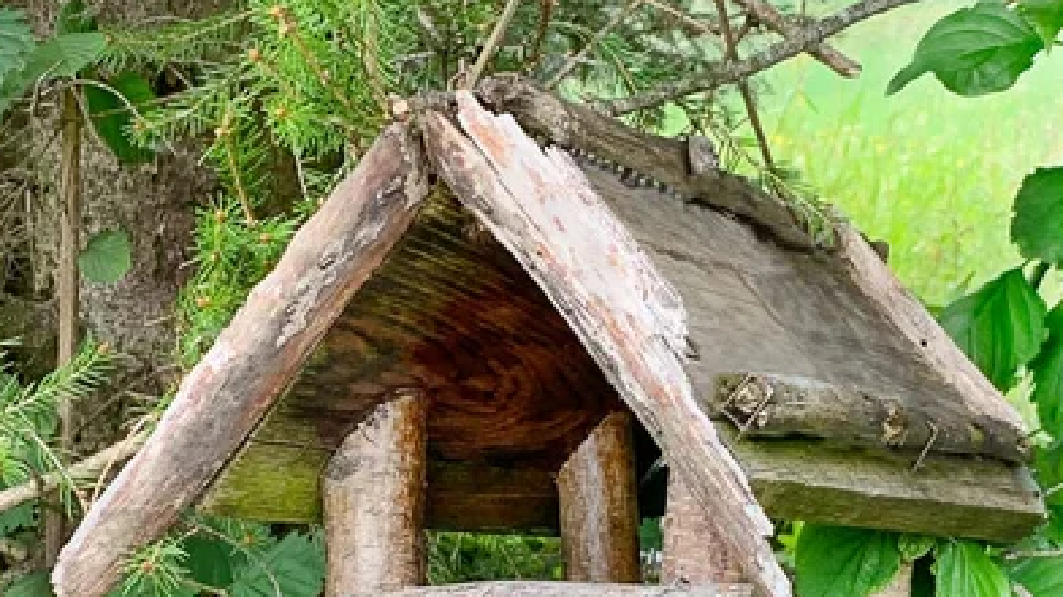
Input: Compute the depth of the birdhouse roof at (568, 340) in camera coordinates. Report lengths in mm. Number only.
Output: 1228
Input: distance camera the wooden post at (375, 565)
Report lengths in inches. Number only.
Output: 47.9
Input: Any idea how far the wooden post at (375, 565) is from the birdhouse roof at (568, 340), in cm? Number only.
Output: 12.0
